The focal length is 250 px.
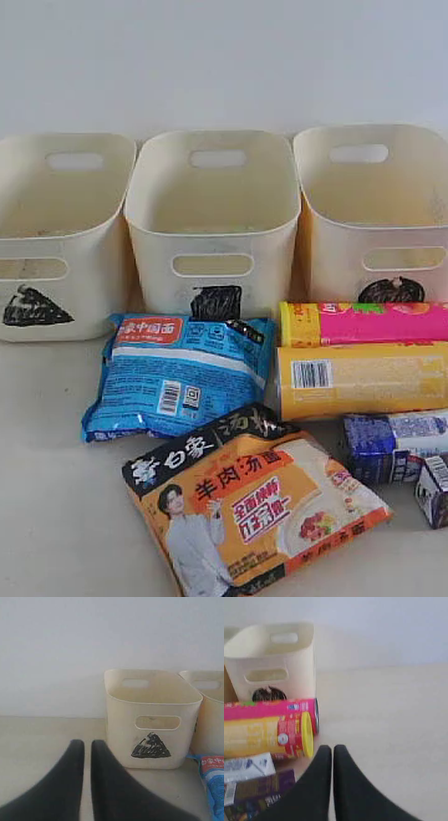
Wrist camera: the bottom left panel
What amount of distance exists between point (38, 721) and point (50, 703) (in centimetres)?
5.8

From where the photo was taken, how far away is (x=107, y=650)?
58.7 cm

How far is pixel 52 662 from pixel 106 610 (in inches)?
6.81

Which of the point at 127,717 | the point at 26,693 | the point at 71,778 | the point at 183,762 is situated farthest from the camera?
the point at 26,693

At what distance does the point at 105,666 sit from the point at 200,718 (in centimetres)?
24.6

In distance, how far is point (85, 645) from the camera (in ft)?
1.90

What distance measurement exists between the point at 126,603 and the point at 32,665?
0.856 ft

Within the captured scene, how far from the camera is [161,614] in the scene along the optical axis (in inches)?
21.91

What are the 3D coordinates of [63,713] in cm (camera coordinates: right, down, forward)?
(-12.8, 1.3, 65.9)

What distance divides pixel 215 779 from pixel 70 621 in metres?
0.42

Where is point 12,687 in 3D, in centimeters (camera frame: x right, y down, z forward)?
(-25.0, -5.4, 61.6)

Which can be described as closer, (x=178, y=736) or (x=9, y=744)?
(x=178, y=736)

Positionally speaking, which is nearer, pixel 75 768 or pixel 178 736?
pixel 75 768

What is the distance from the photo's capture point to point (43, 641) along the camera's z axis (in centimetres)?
56.7

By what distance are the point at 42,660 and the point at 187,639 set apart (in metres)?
0.34

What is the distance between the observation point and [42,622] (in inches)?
21.58

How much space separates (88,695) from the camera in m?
0.64

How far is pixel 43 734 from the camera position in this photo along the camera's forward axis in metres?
0.59

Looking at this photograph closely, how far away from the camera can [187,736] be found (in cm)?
45.8

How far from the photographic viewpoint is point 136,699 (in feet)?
2.06

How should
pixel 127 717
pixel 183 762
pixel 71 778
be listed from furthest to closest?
pixel 183 762 → pixel 127 717 → pixel 71 778

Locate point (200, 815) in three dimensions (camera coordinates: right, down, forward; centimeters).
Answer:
(13.3, 16.1, 40.5)
